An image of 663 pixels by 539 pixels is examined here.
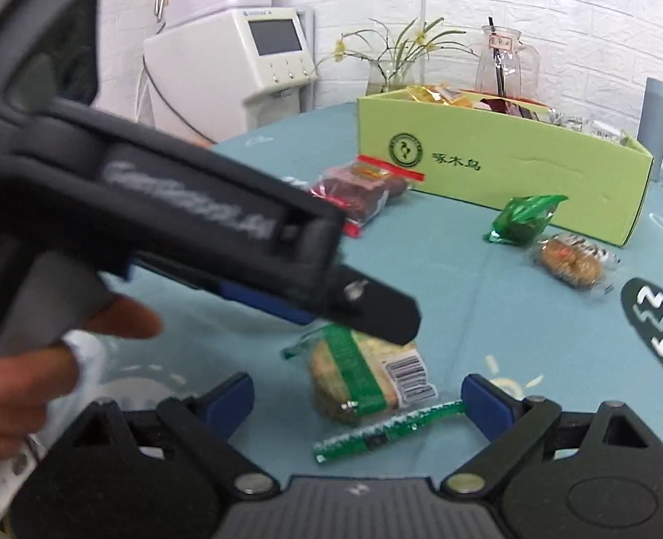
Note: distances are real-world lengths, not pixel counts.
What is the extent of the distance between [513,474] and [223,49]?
34.83 inches

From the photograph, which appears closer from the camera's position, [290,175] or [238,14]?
[290,175]

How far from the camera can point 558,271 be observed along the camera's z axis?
8.47 inches

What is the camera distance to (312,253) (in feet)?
0.23

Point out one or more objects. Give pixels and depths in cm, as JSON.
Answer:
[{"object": "torn-looking green sealed strip", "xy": [389, 431], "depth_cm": 13.4}]

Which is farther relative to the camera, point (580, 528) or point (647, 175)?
point (647, 175)

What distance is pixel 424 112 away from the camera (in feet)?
0.99

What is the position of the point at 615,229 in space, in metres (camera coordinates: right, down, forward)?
(0.248, -0.040, 0.244)

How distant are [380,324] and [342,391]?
0.04 meters

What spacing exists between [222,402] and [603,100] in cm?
83.6

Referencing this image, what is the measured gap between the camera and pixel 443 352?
7.05 inches

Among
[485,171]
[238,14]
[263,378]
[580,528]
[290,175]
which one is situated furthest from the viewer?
[238,14]

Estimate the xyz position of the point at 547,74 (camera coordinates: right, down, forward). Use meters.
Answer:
(0.441, -0.423, 0.581)

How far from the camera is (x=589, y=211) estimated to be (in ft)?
0.83

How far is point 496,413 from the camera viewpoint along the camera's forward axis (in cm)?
9.9

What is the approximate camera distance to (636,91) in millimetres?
473

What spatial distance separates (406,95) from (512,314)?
32.0 cm

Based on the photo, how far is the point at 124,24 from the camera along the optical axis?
0.78 m
